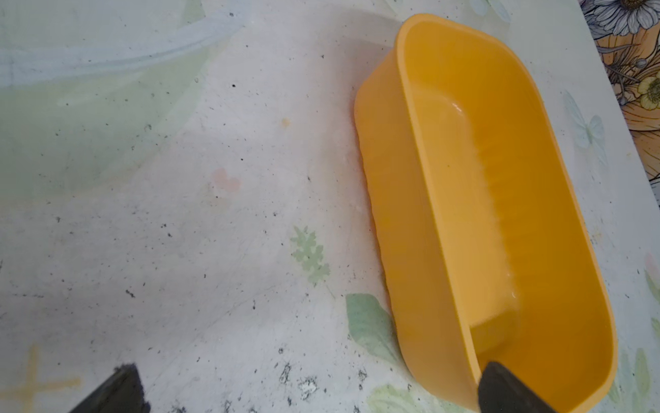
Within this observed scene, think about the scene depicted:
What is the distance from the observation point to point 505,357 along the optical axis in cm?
28.3

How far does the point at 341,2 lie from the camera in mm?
277

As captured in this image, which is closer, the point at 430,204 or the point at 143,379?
the point at 143,379

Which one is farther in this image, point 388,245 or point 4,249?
point 388,245

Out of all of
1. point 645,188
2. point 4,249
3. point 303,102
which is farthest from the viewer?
point 645,188

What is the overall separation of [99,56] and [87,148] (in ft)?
0.16

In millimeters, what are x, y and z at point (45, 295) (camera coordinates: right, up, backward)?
(-120, -35, -141)

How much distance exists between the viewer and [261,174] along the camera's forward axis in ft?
0.68

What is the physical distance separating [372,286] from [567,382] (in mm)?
150

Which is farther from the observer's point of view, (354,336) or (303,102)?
(303,102)

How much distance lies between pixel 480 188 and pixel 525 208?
0.129ft

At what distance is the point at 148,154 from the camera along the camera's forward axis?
6.89 inches

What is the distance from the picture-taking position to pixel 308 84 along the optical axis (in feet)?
0.79

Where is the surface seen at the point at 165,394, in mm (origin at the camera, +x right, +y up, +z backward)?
(-75, -80, -156)

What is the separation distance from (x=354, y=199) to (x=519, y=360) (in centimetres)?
18.0

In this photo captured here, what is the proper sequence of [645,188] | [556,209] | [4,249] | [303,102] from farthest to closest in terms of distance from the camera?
1. [645,188]
2. [556,209]
3. [303,102]
4. [4,249]

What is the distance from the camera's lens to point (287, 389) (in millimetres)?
185

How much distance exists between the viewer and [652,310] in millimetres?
470

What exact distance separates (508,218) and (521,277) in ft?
0.16

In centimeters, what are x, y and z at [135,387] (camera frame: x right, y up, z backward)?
(-5.1, -4.4, -8.9)

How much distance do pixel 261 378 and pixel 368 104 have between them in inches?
6.78

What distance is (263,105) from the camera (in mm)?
218

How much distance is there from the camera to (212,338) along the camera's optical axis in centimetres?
17.1
